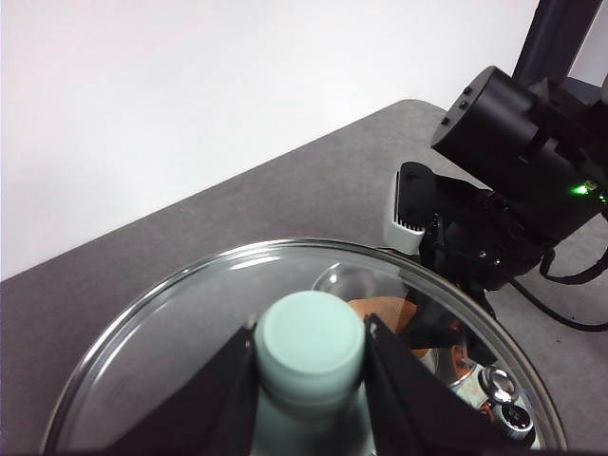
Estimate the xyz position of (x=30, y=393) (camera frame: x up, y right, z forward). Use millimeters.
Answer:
(-172, -292, 450)

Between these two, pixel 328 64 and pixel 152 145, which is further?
pixel 328 64

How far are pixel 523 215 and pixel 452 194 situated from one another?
54mm

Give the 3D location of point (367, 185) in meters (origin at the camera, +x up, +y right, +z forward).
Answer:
(0.075, 0.099, 0.759)

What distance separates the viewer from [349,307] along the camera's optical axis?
4.63 inches

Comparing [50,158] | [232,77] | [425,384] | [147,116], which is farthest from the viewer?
[232,77]

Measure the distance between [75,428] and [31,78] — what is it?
45.5 centimetres

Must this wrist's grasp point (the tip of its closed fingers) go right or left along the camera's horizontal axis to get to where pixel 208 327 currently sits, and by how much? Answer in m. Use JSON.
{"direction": "left", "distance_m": 0.040}

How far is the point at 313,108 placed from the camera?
0.81 m

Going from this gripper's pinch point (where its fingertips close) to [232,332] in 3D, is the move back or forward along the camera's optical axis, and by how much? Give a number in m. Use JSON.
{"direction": "forward", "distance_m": 0.039}

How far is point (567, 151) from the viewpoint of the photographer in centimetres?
26.6

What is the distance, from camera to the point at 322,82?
787 millimetres

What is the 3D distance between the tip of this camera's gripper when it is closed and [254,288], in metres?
0.06

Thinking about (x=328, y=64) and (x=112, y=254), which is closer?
(x=112, y=254)

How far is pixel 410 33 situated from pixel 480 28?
0.30m

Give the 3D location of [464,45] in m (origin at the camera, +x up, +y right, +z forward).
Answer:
(0.455, 0.379, 1.076)

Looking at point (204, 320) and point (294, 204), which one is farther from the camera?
point (294, 204)

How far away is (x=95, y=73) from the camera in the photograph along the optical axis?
0.50 metres

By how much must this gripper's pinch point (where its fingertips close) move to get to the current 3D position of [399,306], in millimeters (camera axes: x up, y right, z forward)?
(-2, 34, 50)

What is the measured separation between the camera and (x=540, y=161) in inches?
10.63

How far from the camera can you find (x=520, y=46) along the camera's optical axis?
1.31 meters

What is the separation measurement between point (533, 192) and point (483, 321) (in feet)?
0.51

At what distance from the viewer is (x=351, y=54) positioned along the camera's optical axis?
0.80 metres

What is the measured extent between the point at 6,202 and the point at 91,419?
483 mm

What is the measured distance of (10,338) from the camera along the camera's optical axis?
495mm

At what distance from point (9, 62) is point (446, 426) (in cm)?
53.3

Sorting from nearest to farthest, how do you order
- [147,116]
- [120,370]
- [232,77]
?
[120,370] → [147,116] → [232,77]
